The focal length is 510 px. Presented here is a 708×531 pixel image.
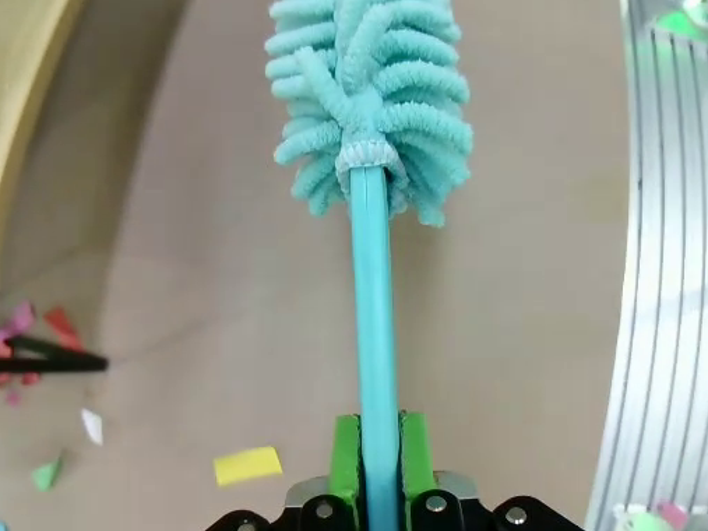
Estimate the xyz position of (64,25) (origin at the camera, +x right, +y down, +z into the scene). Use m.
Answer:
(-0.182, -0.156, 0.262)

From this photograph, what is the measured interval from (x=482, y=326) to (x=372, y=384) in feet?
0.818

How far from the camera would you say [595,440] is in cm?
33.4

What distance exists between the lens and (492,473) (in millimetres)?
337

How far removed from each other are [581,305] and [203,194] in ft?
1.003

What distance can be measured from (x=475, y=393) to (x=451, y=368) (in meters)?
0.025

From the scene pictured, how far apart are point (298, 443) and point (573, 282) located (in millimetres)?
236

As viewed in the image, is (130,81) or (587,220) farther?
(130,81)

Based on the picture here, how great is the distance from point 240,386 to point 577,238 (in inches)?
10.93

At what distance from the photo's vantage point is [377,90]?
0.129 m

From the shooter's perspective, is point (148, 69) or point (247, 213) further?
point (148, 69)

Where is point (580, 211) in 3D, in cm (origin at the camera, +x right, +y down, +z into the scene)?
(17.4, -4.3, 36.5)

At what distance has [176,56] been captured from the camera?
1.388 ft

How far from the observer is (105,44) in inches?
17.20

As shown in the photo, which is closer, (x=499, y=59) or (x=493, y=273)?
(x=493, y=273)

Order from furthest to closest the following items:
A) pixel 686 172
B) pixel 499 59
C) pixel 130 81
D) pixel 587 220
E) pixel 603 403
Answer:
1. pixel 686 172
2. pixel 130 81
3. pixel 499 59
4. pixel 587 220
5. pixel 603 403

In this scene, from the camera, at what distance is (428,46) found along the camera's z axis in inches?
5.24

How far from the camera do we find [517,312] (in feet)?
1.169

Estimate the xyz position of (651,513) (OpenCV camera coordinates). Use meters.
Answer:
(0.320, 0.259, 0.431)

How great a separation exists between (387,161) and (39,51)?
259 millimetres

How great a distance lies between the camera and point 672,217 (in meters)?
0.498

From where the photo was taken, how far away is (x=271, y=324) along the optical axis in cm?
37.1

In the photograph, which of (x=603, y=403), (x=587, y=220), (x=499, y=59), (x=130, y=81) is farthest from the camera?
(x=130, y=81)
